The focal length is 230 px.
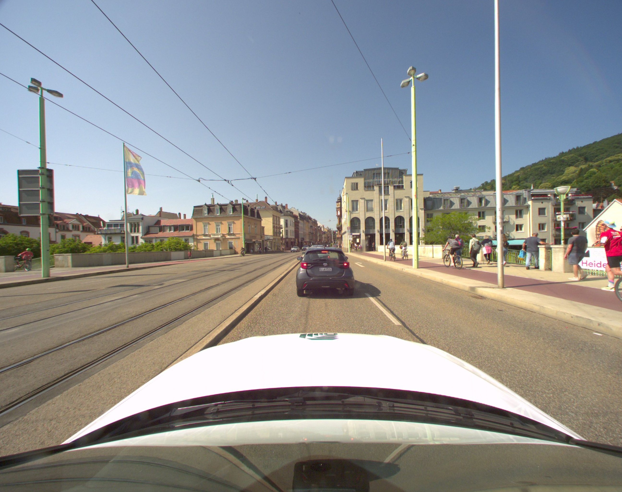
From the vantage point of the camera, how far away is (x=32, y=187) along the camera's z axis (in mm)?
13463

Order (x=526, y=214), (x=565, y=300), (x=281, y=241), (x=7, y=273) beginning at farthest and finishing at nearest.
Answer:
1. (x=281, y=241)
2. (x=526, y=214)
3. (x=7, y=273)
4. (x=565, y=300)

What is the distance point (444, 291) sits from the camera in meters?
7.64

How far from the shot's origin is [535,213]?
41.8 m

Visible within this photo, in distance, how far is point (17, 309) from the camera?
19.3ft

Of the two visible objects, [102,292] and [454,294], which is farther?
[102,292]

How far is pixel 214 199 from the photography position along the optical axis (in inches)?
2235

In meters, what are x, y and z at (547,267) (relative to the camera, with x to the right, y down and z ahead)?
(10.11, 0.96, 10.15)

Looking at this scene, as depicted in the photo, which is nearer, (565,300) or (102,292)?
(565,300)

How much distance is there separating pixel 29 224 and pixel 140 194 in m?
72.8

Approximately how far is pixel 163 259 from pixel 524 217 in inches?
2339

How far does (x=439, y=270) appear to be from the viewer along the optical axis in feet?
36.9

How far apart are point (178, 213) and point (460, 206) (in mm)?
80282

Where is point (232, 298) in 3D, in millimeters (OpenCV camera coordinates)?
(-2293, 1480, 6434)

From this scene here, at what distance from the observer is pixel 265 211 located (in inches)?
2671

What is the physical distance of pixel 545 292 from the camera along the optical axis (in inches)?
236

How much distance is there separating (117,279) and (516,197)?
5778 centimetres

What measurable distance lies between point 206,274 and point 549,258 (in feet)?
54.1

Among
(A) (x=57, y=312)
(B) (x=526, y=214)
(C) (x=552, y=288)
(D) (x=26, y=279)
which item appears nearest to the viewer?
(A) (x=57, y=312)

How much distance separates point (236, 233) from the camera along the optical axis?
48.6 metres

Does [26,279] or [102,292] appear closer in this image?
[102,292]

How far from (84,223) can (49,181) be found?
89641 millimetres

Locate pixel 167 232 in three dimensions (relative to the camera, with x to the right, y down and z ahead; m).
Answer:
(-32.77, -2.72, 51.51)
